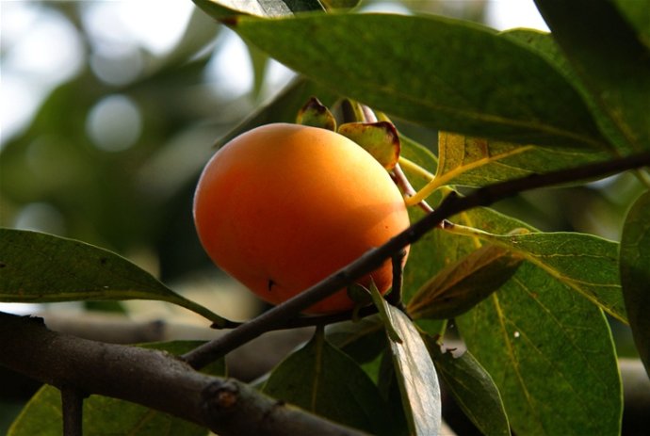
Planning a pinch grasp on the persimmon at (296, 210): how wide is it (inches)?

2.5 in

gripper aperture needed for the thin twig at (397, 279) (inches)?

0.1 in

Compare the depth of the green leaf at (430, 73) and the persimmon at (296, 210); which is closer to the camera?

the green leaf

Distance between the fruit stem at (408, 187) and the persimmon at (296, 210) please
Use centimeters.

7.0 cm

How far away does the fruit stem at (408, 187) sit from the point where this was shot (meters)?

0.479 m

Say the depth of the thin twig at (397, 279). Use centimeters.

41.9 cm

